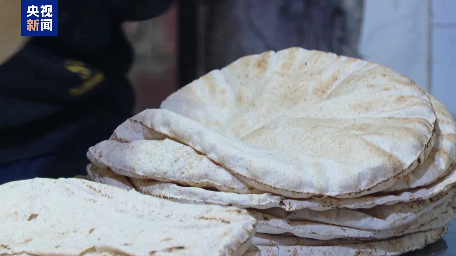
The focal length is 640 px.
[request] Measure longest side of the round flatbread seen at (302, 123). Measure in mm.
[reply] 270 mm.
